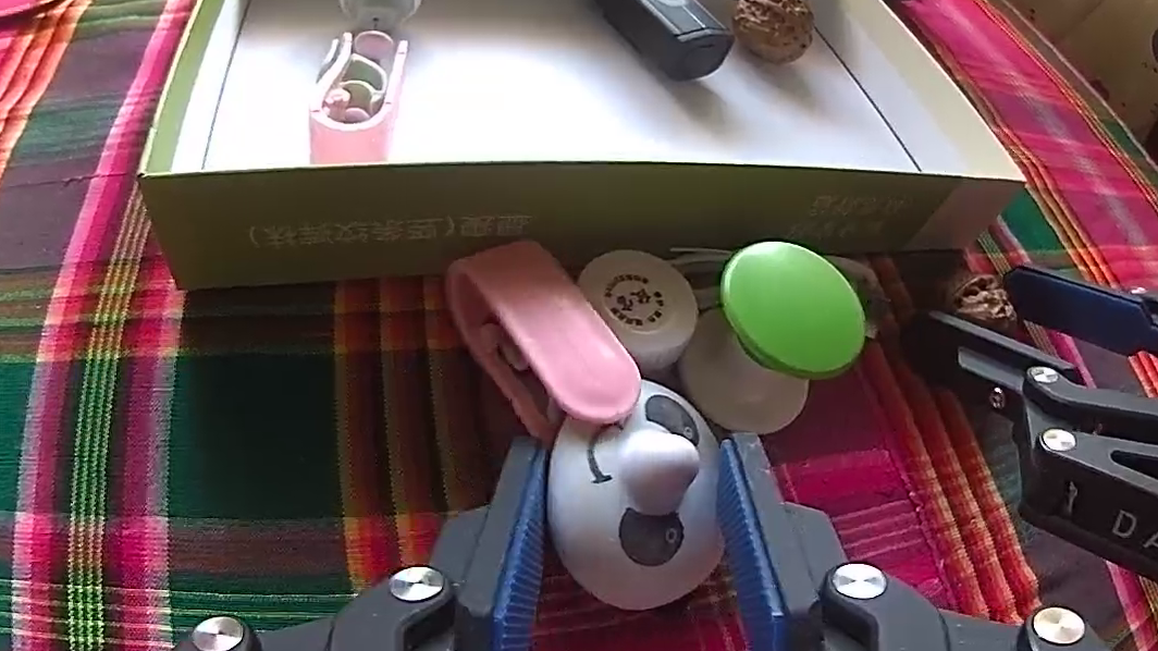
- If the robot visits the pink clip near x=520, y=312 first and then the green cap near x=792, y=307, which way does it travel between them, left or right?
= right
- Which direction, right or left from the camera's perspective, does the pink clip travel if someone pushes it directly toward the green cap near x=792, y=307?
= right
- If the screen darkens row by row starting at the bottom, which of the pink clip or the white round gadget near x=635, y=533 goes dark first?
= the white round gadget
